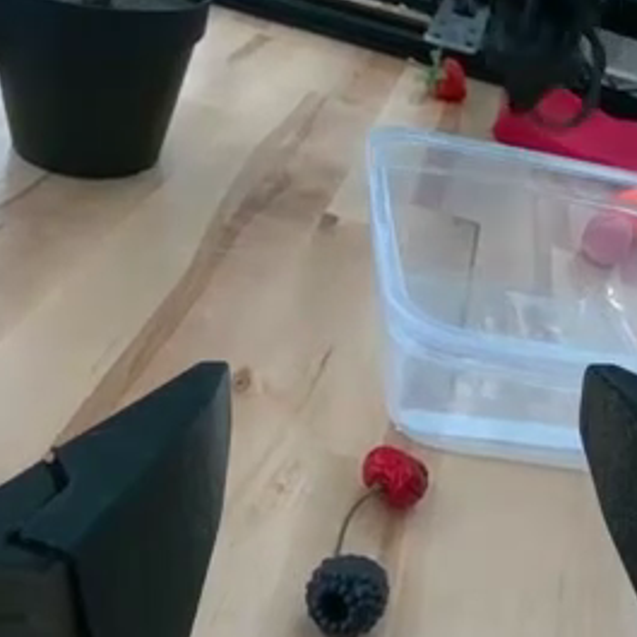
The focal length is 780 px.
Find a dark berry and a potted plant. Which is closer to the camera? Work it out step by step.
Dark berry: pixel (349, 587), depth ≈ 22.7 cm
Potted plant: pixel (94, 10), depth ≈ 35.3 cm
Compare the depths: 22.7 < 35.3
Closer: dark berry
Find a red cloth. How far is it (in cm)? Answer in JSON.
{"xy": [633, 145], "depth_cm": 64.4}
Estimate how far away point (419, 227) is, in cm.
41.4
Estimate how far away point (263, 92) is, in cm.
55.4
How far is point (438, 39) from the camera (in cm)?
70.5
